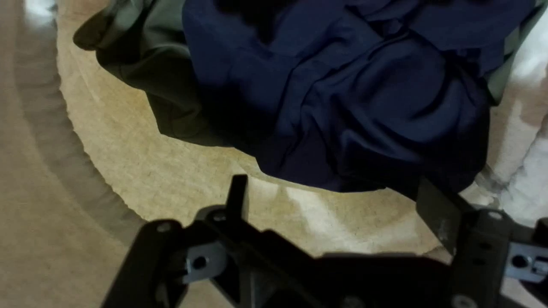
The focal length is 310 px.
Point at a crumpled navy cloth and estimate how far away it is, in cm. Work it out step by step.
Position in the image: (385, 98)
Edge pixels: (201, 99), (490, 99)
Size in the image = 490 - 201 = 289 px
Real size ≈ 22.8 cm
Depth = focal length · real size / size in the image = 310 · 22.8 / 289 = 24.5 cm
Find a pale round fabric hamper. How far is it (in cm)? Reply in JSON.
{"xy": [162, 179], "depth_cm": 29.3}
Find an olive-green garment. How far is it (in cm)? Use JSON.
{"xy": [167, 85], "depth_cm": 26.0}
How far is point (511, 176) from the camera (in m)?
0.240
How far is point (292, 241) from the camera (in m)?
0.318
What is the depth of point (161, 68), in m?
0.254
